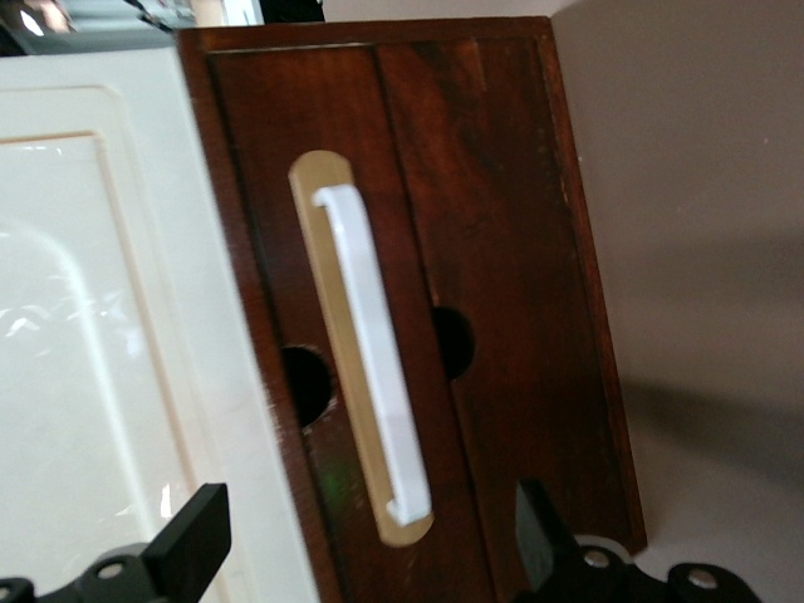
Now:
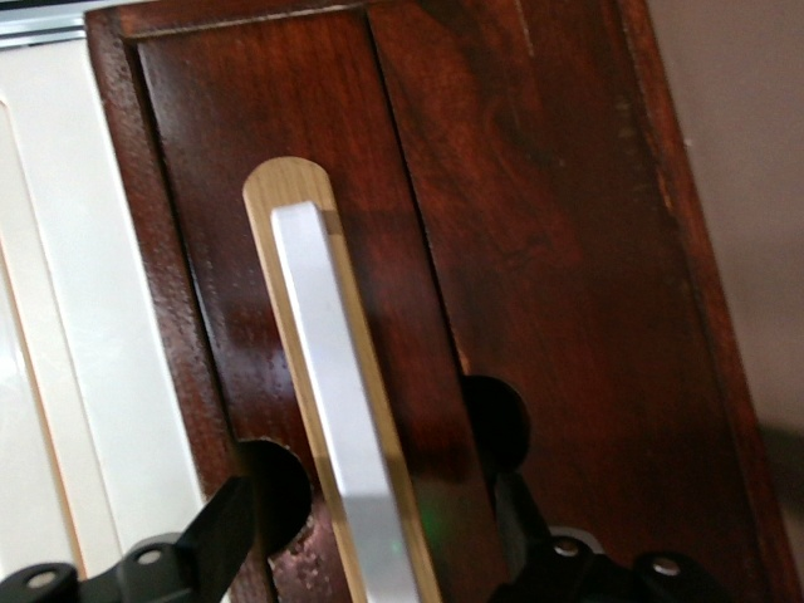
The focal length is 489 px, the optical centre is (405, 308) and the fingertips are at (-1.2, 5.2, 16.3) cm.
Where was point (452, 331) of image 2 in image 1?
[428, 276]
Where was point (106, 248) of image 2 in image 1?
[193, 207]
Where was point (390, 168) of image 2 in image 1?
[389, 163]
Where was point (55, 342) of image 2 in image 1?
[159, 273]
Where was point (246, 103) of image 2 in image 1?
[292, 109]
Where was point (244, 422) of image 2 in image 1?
[289, 334]
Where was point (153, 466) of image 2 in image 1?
[226, 362]
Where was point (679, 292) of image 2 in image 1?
[570, 258]
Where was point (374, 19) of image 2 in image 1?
[381, 55]
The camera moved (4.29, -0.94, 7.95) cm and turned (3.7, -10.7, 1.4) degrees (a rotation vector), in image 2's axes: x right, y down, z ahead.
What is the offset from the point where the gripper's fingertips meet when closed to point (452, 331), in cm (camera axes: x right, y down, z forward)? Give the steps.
In image 1: (428, 276)
Lens distortion: small
With the camera's turn undone = (428, 276) rotated by (-3.7, 10.7, -1.4) degrees = (521, 306)
Parallax in x = 521 − 452 = 69 px
Pixels from centre = 521 − 405 = 116 px
Depth = (focal length × move right − pixels from centre × move ahead) / parallax = (489 × 4.29 − 116 × 7.95) / 69 = (2097.81 − 922.2) / 69 = 1175.61 / 69 = 17.0 cm
Right of the camera = (x − centre x) × depth / focal length = (452 − 405) × 17.0 / 489 = 1.6 cm
Down from the camera = (y − centre y) × depth / focal length = (331 − 308) × 17.0 / 489 = 0.8 cm
Offset = (right, down, depth) − fingertips = (1.6, 0.8, 17.0) − (-1.2, 5.2, 16.3) = (2.8, -4.4, 0.7) cm
Between the fingers? no
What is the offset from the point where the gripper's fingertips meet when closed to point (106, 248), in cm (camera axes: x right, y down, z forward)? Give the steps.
In image 1: (193, 207)
Lens distortion: small
With the camera's turn undone = (193, 207) rotated by (-3.7, 10.7, -1.4) degrees = (294, 248)
Parallax in x = 294 − 106 = 188 px
Pixels from centre = 294 − 405 = -111 px
Depth = (focal length × move right − pixels from centre × move ahead) / parallax = (489 × 4.29 − (-111) × 7.95) / 188 = (2097.81 − (-882.45)) / 188 = 2980.26 / 188 = 15.9 cm
Right of the camera = (x − centre x) × depth / focal length = (106 − 405) × 15.9 / 489 = -9.7 cm
Down from the camera = (y − centre y) × depth / focal length = (248 − 308) × 15.9 / 489 = -2.0 cm
Offset = (right, down, depth) − fingertips = (-9.7, -2.0, 15.9) − (-1.2, 5.2, 16.3) = (-8.5, -7.2, -0.4) cm
Between the fingers? no
